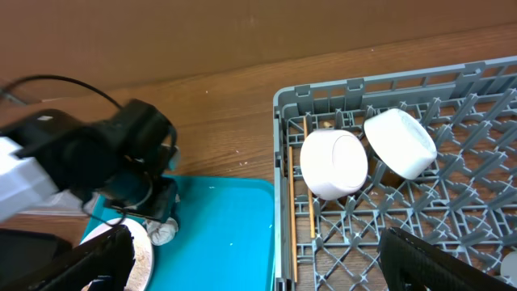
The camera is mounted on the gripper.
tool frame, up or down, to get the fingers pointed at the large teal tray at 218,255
Down
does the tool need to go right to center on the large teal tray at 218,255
No
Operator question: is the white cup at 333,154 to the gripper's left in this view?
No
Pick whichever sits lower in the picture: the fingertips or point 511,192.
The fingertips
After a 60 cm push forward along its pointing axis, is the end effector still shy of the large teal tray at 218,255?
No
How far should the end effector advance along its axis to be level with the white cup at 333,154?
27.4 cm
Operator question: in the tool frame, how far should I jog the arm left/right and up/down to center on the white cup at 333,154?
11.2 cm to the right and 10.3 cm down
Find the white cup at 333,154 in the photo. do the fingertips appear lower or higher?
Lower
